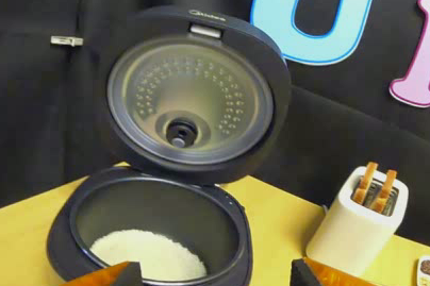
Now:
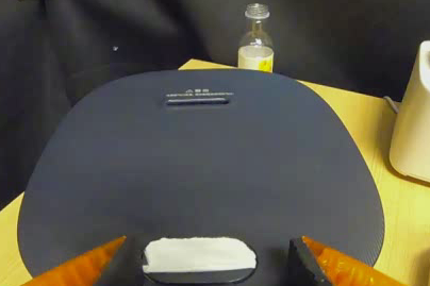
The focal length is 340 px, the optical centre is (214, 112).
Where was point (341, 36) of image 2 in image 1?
[297, 148]
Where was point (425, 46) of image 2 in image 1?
[358, 170]
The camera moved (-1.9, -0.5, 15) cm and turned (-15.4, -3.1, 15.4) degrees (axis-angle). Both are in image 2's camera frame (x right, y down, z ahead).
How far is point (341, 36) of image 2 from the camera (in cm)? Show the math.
In image 1: (297, 148)
Lens distortion: too large to triangulate
Estimated depth ≈ 64.0 cm
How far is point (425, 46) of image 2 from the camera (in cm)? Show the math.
In image 1: (358, 170)
Lens distortion: too large to triangulate
Estimated depth ≈ 47.7 cm
